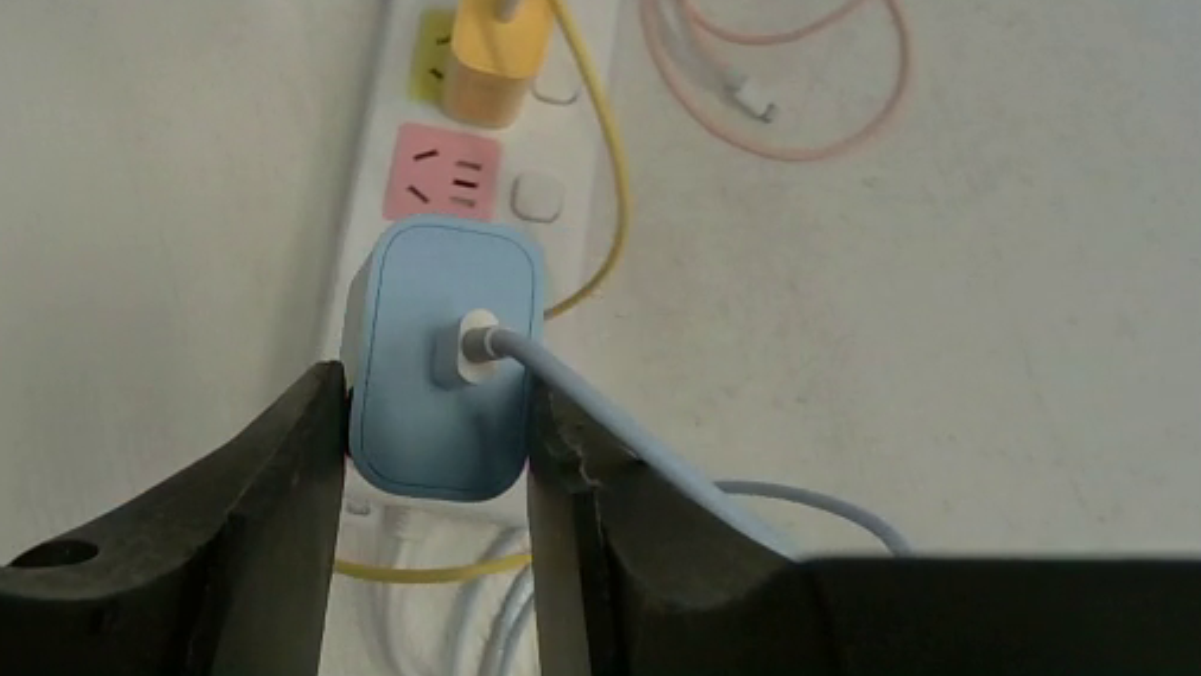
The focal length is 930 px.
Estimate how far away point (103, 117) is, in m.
0.321
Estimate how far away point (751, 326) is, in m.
0.333
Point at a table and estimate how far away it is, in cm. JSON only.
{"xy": [72, 58], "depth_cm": 32.4}
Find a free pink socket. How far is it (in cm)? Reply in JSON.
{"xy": [445, 171], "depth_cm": 29.9}
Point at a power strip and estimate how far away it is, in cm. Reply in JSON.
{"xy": [407, 115], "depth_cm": 30.2}
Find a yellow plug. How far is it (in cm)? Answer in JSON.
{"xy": [504, 46], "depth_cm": 26.6}
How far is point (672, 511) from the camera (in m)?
0.089
